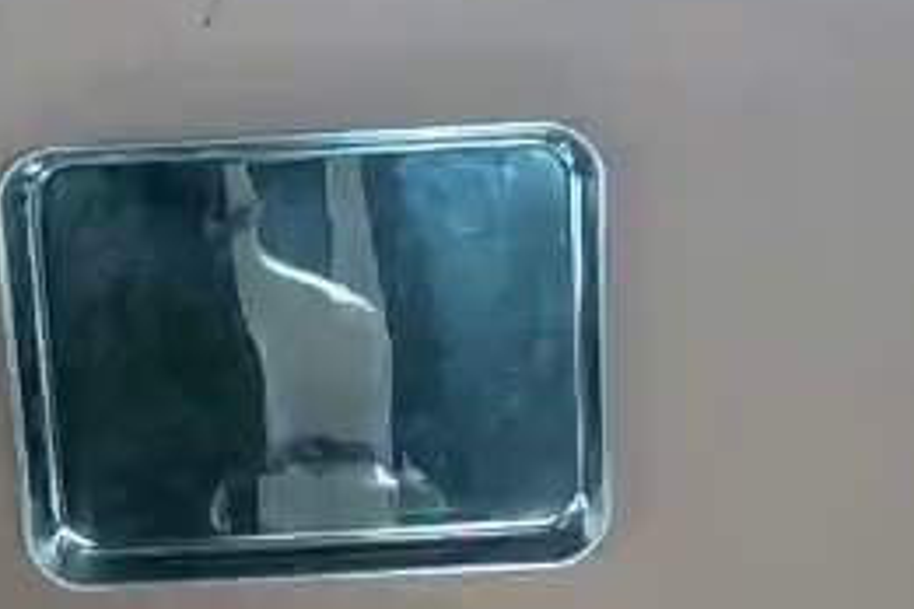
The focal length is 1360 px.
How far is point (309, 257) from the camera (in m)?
0.606
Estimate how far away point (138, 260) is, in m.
0.604
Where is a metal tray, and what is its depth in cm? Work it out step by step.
Location: (306, 355)
Endpoints: (10, 367), (601, 343)
Size in the image = √((601 - 10)² + (367 - 343)²) = 591 px
Physical size ≈ 26.7 cm
Distance = focal length × physical size / size in the image = 1360 × 26.7 / 591 = 61.4 cm
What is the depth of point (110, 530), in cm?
62.4
